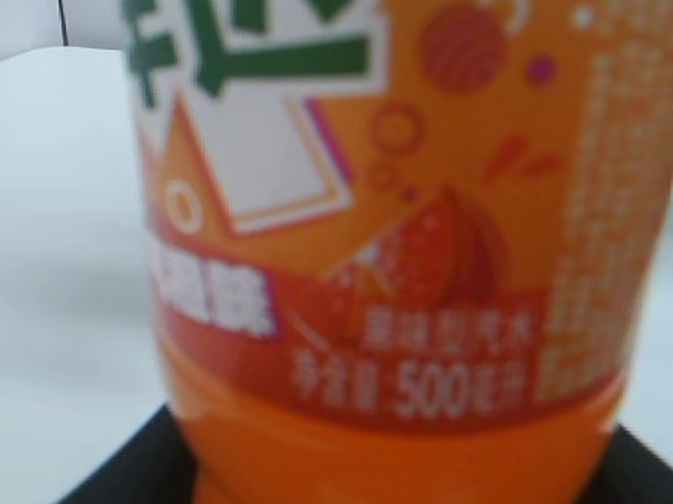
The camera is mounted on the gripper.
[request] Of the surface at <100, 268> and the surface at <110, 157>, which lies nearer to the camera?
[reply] The surface at <100, 268>
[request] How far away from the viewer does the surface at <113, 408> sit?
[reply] 21.6cm
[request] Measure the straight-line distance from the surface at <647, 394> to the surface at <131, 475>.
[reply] 18.9cm
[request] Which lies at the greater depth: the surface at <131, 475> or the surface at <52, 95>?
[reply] The surface at <52, 95>
